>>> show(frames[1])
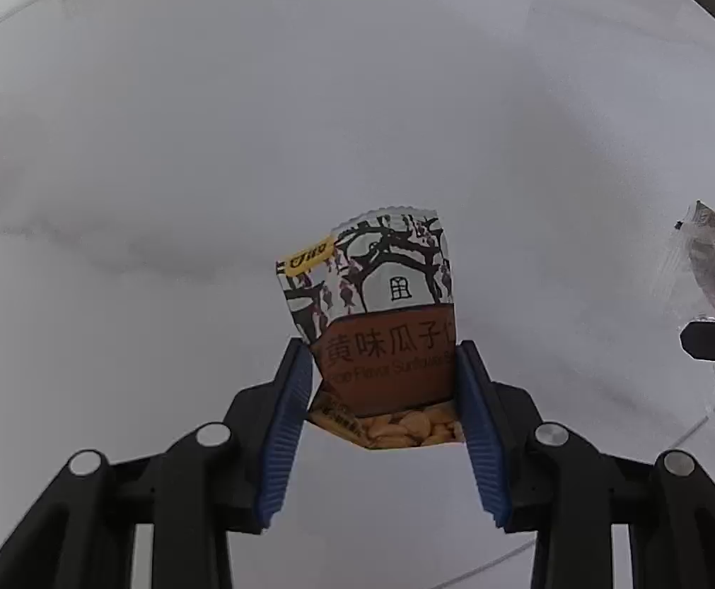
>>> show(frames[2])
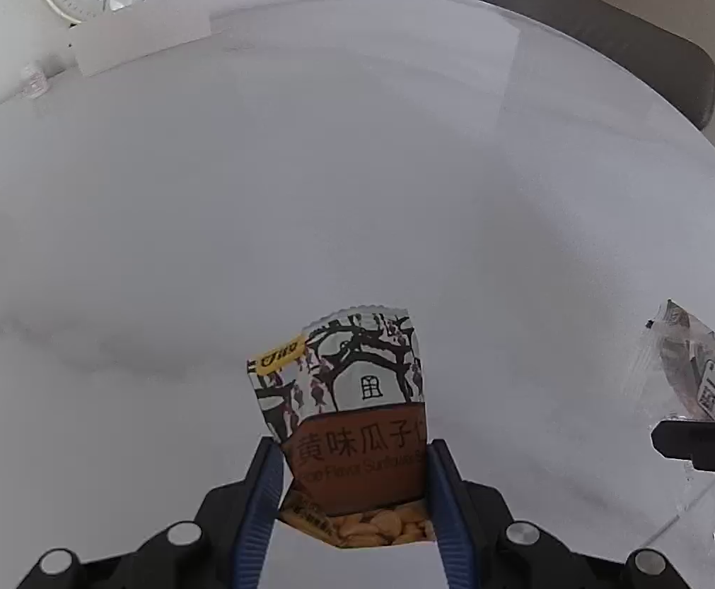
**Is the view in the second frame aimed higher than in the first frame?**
yes

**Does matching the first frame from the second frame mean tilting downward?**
yes

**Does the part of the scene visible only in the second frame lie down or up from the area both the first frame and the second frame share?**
up

